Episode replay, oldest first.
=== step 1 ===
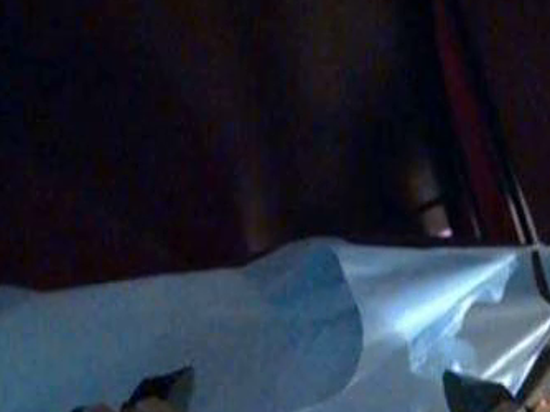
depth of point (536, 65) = 34.9 centimeters
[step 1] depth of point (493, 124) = 35.2 centimeters
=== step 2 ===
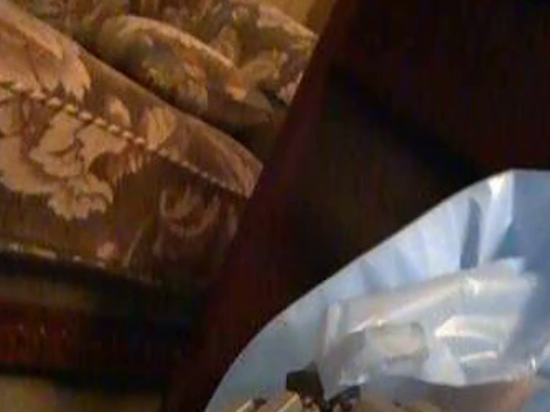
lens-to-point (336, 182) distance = 59.0 centimeters
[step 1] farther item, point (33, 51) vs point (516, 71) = Point (33, 51)
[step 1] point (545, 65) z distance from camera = 34.7 centimeters
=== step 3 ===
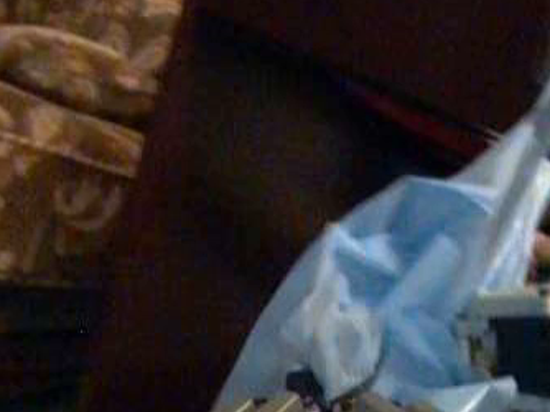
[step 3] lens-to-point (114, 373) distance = 65.0 centimeters
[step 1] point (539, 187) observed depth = 33.4 centimeters
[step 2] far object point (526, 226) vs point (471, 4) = Point (471, 4)
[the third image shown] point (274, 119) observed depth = 58.8 centimeters
